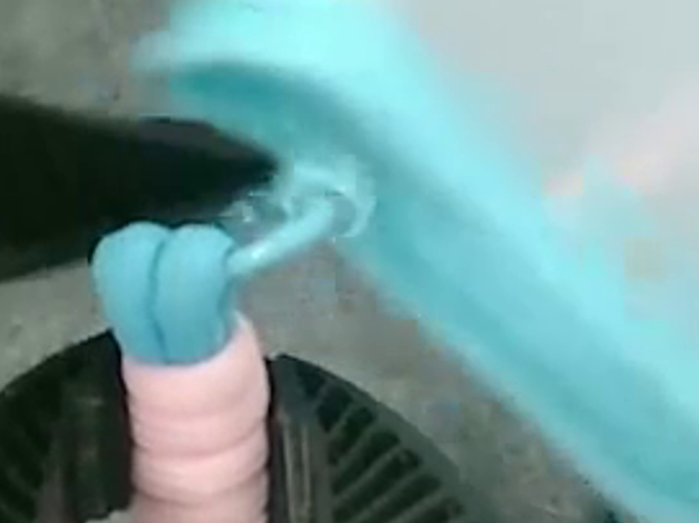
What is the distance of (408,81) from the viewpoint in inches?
5.14

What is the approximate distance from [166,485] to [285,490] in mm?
12

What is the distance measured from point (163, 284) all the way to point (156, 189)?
0.68 inches

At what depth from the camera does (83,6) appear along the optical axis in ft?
0.775

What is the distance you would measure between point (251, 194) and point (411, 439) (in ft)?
0.115

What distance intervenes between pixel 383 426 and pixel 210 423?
1.7cm

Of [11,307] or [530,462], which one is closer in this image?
[11,307]

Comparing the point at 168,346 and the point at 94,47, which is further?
the point at 94,47

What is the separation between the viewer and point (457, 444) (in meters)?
0.258

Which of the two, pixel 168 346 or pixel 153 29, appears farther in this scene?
pixel 153 29

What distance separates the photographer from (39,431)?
0.109 meters

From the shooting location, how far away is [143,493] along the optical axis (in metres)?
0.119

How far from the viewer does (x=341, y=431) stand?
11.5 centimetres

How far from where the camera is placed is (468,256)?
0.470 feet

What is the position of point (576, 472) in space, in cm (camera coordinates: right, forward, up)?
(5.0, 26.4, -4.7)

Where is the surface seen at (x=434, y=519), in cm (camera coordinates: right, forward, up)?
(0.7, 10.3, -2.2)

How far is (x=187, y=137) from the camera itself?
12.4 centimetres
